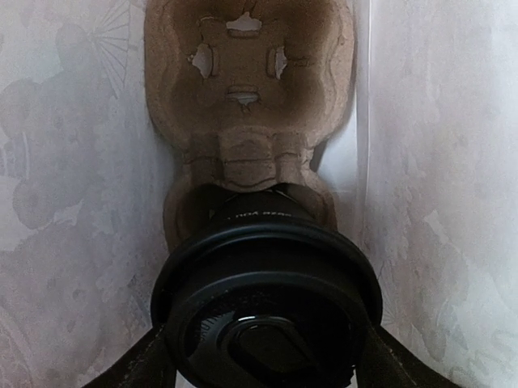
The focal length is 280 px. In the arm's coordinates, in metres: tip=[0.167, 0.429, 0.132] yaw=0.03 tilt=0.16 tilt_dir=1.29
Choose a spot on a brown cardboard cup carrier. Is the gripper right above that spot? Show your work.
Brown cardboard cup carrier: at (248, 77)
Going straight down, the gripper lands at: (267, 338)
Error right in the image: about -0.004 m
Error up in the image: about 0.105 m
Image right, in the arm's axes = (cos(yaw), sin(yaw)) = (cos(0.03), sin(0.03)) = (1.000, 0.030)
Image up, in the arm's axes = (-sin(yaw), cos(yaw)) = (-0.030, 1.000)
Move = error right * image right + error up * image up = -0.004 * (1.000, 0.030) + 0.105 * (-0.030, 1.000) = (-0.007, 0.105) m
Target = tip + move = (0.167, 0.429) + (-0.007, 0.105) = (0.160, 0.534) m
Distance to move = sqrt((-0.007)^2 + 0.105^2) = 0.105 m
Lined up (within 0.02 m)? 0.105 >= 0.02, so no
